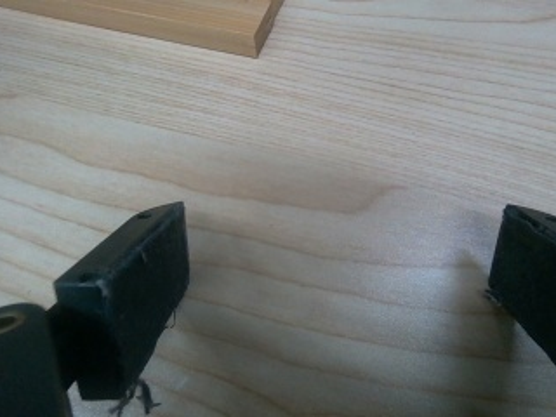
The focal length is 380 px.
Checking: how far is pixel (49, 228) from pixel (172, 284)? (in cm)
5.5 centimetres
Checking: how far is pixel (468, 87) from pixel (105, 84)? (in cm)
13.1 centimetres
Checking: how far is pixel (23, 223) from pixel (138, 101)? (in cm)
5.3 centimetres
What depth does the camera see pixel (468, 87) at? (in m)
0.130 metres
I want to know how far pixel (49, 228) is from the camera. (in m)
0.115 metres
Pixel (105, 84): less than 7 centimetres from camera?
no
